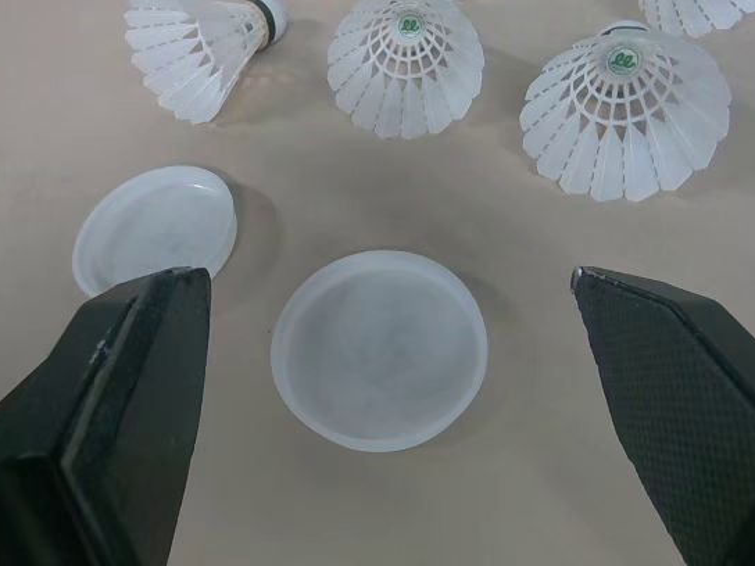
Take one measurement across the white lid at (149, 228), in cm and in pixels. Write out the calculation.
True size: about 6.5 cm
Edge pixels: (77, 240), (233, 215)
Size in pixels = sqrt((233 - 77)^2 + (240 - 215)^2) = 158 px
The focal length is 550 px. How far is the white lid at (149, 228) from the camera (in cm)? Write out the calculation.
Depth = focal length * true size / size in pixels = 550 * 6.5 / 158 = 22.6 cm
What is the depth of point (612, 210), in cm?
18.7
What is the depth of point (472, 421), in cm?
14.7
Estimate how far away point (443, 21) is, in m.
0.229
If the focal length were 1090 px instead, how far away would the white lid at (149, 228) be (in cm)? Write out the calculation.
Depth = focal length * true size / size in pixels = 1090 * 6.5 / 158 = 44.8 cm
